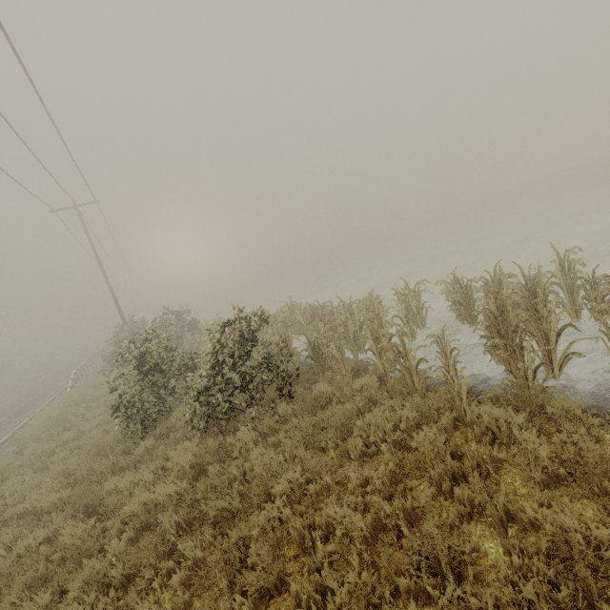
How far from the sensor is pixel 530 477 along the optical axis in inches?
147

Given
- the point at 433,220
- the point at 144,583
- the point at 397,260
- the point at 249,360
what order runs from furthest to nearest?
the point at 433,220, the point at 397,260, the point at 249,360, the point at 144,583

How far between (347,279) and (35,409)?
2607 centimetres

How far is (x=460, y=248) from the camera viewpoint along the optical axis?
24.5 meters

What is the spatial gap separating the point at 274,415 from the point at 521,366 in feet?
16.9

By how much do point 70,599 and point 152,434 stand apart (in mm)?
5047

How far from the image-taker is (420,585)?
118 inches

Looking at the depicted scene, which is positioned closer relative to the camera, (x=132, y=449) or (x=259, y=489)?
(x=259, y=489)

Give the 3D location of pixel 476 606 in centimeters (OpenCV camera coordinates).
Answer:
(136, 240, 243)

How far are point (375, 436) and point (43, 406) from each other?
2437 cm

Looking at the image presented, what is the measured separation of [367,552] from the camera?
11.5 feet

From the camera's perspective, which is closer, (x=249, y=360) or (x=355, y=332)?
(x=249, y=360)

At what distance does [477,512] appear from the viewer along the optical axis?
3654 millimetres

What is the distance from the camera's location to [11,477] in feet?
32.0

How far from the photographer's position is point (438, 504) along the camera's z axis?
395 cm

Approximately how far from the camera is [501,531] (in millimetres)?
3271

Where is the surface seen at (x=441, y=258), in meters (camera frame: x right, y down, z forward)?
(10.29, -3.48, 22.95)

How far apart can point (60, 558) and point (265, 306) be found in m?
28.8

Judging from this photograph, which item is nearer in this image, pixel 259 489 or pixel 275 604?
pixel 275 604

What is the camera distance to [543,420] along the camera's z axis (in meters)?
4.23

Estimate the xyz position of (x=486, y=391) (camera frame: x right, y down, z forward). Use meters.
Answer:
(3.51, 1.67, 5.89)

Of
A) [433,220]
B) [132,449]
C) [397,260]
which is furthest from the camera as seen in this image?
[433,220]

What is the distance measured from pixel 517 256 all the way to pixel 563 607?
651 inches
